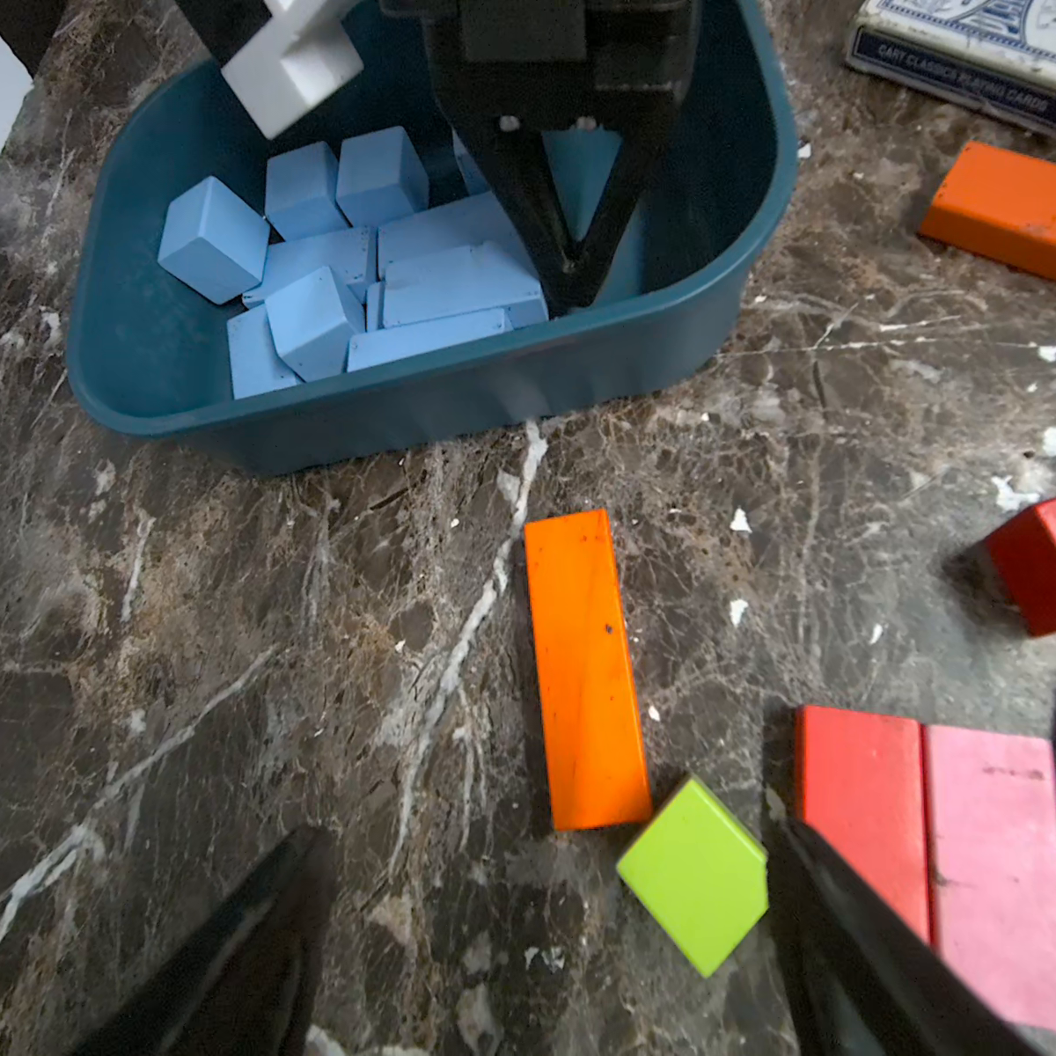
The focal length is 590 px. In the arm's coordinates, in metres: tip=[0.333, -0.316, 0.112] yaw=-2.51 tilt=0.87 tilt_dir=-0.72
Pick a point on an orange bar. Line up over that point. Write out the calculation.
Orange bar: pixel (583, 667)
Going straight down, the gripper lands at: (612, 806)
Gap right in the picture ~ -0.006 m
Gap up in the picture ~ 0.037 m
Picture right, in the arm's axes = (cos(yaw), sin(yaw)) = (cos(-2.51), sin(-2.51)) = (-0.807, -0.590)
Picture up, in the arm's axes = (-sin(yaw), cos(yaw)) = (0.590, -0.807)
Move = gap right * picture right + gap up * picture up = -0.006 * (-0.807, -0.590) + 0.037 * (0.590, -0.807) = (0.027, -0.026) m
Target = tip + move = (0.333, -0.316) + (0.027, -0.026) = (0.360, -0.342) m
Distance to move = sqrt(0.027**2 + (-0.026)**2) = 0.037 m
Lined up already (within 0.02 m)? 0.037 >= 0.02, so no
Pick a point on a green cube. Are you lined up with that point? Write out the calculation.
Green cube: pixel (692, 874)
Going straight down, the gripper lands at: (612, 806)
Gap right in the picture ~ 0.021 m
Gap up in the picture ~ -0.013 m
Picture right, in the arm's axes = (cos(yaw), sin(yaw)) = (cos(-2.51), sin(-2.51)) = (-0.807, -0.590)
Picture up, in the arm's axes = (-sin(yaw), cos(yaw)) = (0.590, -0.807)
Move = gap right * picture right + gap up * picture up = 0.021 * (-0.807, -0.590) + (-0.013) * (0.590, -0.807) = (-0.025, -0.002) m
Target = tip + move = (0.333, -0.316) + (-0.025, -0.002) = (0.308, -0.318) m
Distance to move = sqrt((-0.025)**2 + (-0.002)**2) = 0.025 m
Lined up (within 0.02 m)? 0.025 >= 0.02, so no
